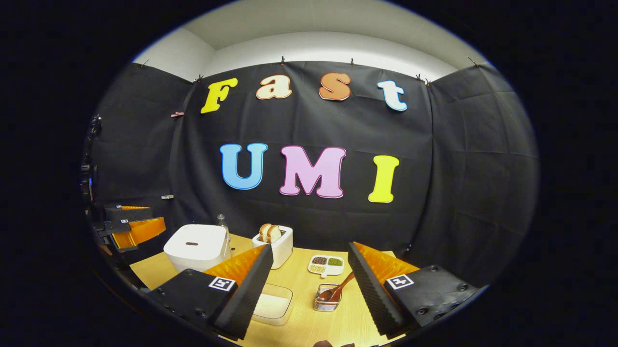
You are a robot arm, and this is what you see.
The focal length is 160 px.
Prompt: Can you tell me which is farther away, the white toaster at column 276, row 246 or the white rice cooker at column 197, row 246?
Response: the white toaster

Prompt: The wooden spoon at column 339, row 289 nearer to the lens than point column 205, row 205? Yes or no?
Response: yes

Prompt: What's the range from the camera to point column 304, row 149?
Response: 0.857 m

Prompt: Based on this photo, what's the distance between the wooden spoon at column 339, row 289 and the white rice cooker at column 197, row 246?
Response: 0.502 m

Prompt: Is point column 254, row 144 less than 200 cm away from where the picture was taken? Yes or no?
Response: yes

